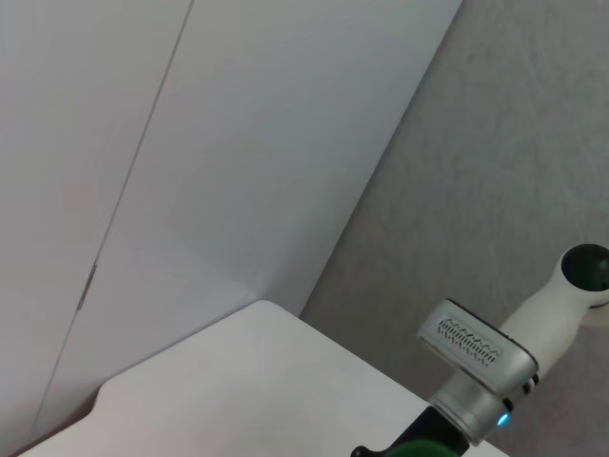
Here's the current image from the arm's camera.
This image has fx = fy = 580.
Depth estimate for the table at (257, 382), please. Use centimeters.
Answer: 70
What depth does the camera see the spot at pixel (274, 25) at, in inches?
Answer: 20
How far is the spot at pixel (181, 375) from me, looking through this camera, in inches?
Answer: 25
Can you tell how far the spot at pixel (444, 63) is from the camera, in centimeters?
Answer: 108
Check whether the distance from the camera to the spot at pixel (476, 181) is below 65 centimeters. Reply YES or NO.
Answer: NO
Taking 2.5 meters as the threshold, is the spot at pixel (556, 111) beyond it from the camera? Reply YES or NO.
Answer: NO
